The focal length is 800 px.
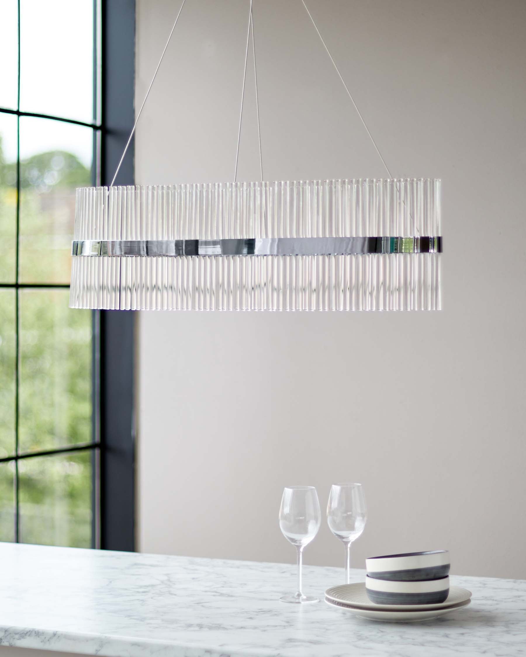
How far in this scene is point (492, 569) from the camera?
3.31 meters

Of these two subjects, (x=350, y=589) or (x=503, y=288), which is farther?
(x=503, y=288)

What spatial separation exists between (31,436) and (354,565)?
4.98 feet

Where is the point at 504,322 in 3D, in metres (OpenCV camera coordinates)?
(0.99, -0.03, 3.28)

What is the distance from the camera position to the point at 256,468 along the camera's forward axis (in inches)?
142

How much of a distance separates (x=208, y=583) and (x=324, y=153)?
2165 millimetres

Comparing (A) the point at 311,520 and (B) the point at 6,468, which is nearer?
(A) the point at 311,520

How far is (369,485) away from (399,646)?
6.61 ft

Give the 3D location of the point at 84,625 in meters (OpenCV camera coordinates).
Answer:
(-0.35, 0.58, 1.56)

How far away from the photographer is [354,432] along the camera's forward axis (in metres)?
3.47

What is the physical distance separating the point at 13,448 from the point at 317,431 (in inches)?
51.6

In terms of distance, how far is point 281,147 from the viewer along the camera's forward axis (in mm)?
3557

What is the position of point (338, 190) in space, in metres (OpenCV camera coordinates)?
(0.16, -0.29, 1.69)

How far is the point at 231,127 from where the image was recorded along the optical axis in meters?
3.63

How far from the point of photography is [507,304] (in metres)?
3.27

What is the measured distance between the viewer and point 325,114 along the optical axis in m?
3.50

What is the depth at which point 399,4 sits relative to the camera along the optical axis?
341cm

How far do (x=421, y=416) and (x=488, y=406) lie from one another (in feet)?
0.91

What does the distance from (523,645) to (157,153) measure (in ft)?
9.42

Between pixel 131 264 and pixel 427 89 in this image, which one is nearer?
pixel 131 264

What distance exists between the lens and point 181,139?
146 inches
